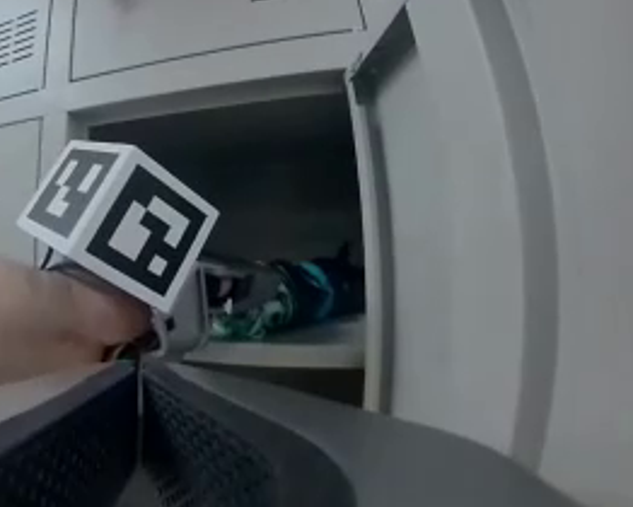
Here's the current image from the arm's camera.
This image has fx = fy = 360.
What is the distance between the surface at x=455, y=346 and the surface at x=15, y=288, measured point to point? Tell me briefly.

Best guess: 22.4 cm.

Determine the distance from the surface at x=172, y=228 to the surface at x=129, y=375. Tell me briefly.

Around 9.7 cm, point to point.

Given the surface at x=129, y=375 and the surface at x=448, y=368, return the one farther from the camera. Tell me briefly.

The surface at x=448, y=368 lies farther out.

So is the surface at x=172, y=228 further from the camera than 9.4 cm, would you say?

yes

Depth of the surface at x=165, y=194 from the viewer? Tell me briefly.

17.3 cm from the camera.

